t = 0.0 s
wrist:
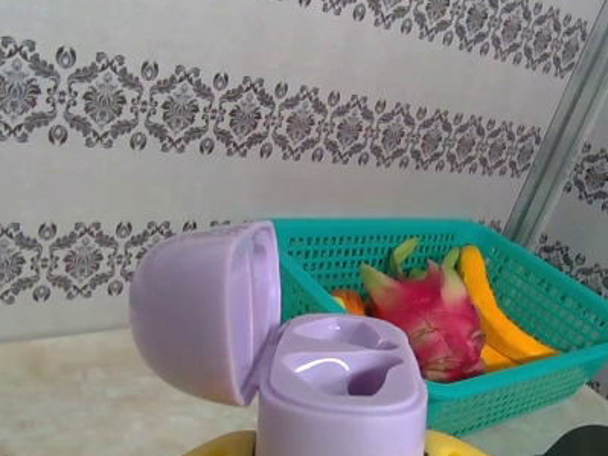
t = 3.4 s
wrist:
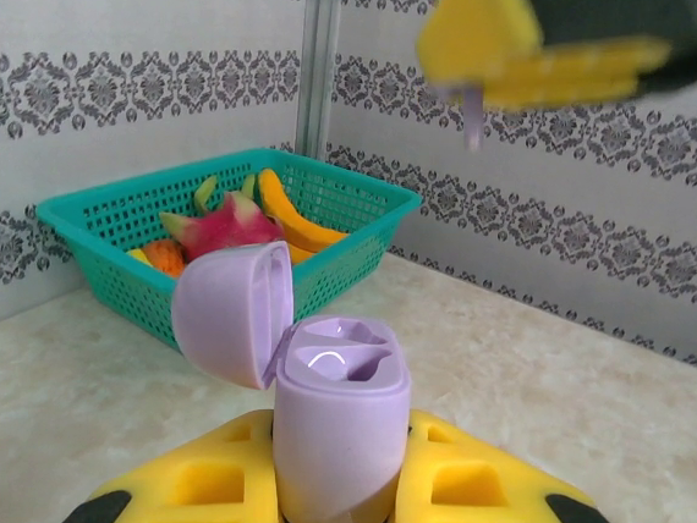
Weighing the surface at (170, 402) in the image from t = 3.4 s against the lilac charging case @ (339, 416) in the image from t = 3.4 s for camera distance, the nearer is the lilac charging case @ (339, 416) in the image from t = 3.4 s.
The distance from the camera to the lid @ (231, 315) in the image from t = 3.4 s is 7.5 centimetres.
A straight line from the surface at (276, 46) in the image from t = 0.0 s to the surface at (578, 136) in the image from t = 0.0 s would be 45.1 centimetres long.
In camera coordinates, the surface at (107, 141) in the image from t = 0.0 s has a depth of 46.2 centimetres.
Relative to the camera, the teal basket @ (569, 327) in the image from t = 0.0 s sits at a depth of 64.2 centimetres.
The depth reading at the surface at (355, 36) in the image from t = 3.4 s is 68.9 centimetres.
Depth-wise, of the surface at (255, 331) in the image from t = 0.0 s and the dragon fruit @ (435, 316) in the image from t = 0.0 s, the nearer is the surface at (255, 331) in the image from t = 0.0 s.
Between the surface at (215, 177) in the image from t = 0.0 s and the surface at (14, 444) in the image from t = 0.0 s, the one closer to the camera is the surface at (14, 444) in the image from t = 0.0 s.
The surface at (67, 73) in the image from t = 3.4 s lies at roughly 43.4 centimetres from the camera.
